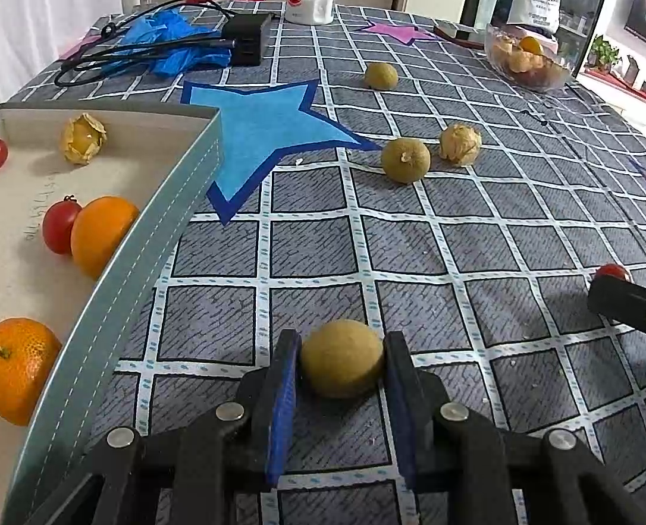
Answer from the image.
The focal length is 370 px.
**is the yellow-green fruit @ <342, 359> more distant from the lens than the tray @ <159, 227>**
no

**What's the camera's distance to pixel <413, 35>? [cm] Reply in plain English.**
Pixel <413, 35> sits 42.6 cm from the camera.

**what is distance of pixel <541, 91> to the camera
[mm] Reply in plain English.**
Pixel <541, 91> sits 354 mm from the camera.

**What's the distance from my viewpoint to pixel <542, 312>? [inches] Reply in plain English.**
From the viewpoint of this photo, pixel <542, 312> is 5.8 in away.

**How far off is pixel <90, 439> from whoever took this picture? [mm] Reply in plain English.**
The camera sees pixel <90, 439> at a depth of 99 mm.

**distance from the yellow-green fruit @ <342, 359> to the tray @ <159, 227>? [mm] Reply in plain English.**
The vector from the yellow-green fruit @ <342, 359> to the tray @ <159, 227> has a length of 89 mm.

